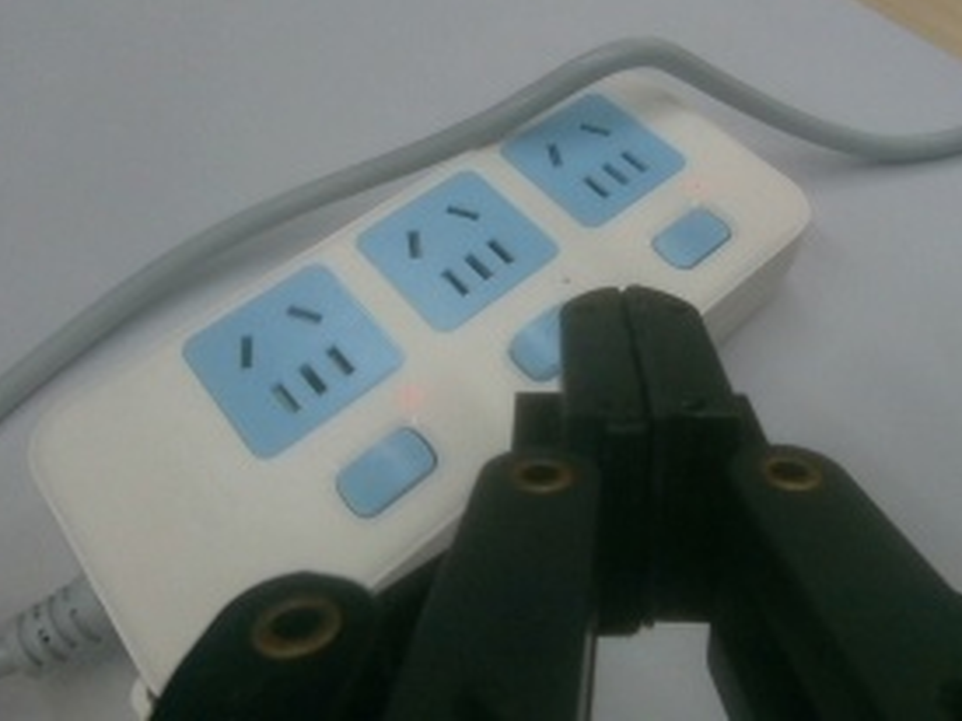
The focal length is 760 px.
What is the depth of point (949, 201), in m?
0.220
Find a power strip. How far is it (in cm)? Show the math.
Pixel: (470, 253)
Opposite edges: (92, 576), (759, 159)
Apparent size = √((759 − 92)² + (576 − 159)²) = 787 px
Actual size ≈ 16.4 cm
Distance from the camera = focal length × actual size ÷ apparent size = 760 × 16.4 ÷ 787 = 15.8 cm
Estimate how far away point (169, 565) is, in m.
0.131
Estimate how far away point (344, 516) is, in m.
0.137
